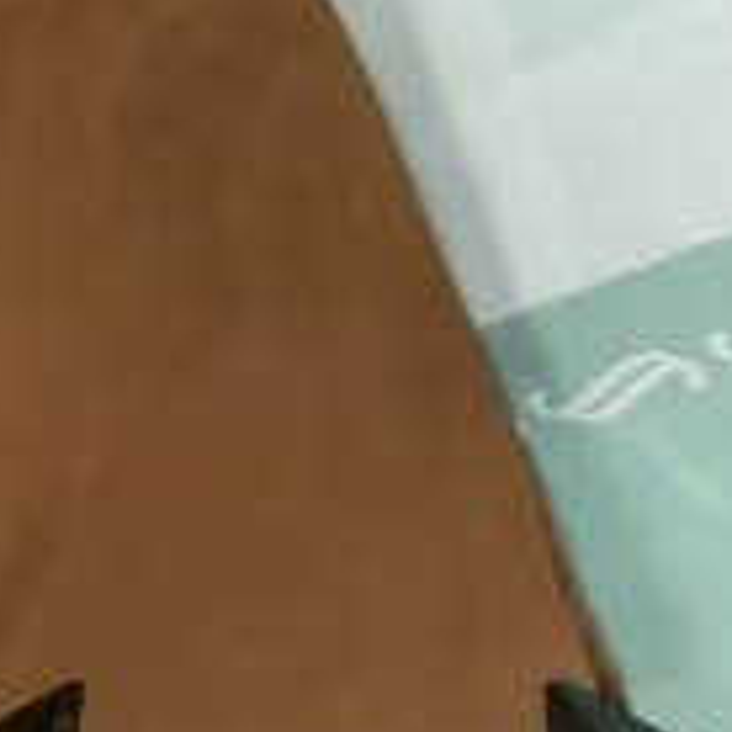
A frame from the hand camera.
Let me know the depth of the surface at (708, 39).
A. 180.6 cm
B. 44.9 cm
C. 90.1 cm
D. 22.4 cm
D
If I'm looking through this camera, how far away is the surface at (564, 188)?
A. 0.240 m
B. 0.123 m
A
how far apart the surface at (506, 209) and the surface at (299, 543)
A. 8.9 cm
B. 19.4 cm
A
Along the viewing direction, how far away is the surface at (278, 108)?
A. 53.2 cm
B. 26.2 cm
B
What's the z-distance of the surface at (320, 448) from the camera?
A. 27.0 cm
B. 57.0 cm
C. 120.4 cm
A
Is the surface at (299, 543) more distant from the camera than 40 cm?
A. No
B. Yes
A
